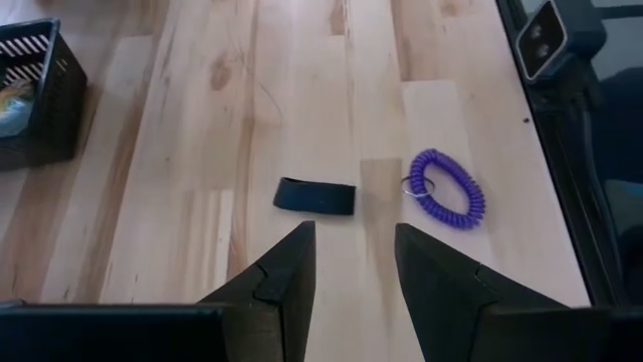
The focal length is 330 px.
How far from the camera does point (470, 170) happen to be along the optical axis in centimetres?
23.4

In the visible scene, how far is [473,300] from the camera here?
2.36 inches

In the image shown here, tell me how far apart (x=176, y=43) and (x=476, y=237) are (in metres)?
0.308

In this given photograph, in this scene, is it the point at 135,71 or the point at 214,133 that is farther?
the point at 135,71

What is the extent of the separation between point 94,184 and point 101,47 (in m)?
0.149

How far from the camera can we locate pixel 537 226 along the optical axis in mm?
214

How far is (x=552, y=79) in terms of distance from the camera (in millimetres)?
232

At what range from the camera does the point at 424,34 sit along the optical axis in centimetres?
28.6

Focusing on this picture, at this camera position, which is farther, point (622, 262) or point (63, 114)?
point (63, 114)

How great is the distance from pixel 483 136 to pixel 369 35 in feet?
0.440

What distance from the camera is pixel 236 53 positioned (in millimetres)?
295

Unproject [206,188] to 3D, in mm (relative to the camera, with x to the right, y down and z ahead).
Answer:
(-88, 4, 245)

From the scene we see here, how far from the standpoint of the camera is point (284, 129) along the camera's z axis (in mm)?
260

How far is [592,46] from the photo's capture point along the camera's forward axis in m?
0.206

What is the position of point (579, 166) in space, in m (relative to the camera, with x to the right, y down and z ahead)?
(0.178, -0.012, 0.224)

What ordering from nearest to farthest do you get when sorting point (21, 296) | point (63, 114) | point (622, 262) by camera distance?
point (622, 262) → point (21, 296) → point (63, 114)

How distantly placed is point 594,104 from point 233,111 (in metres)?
0.256
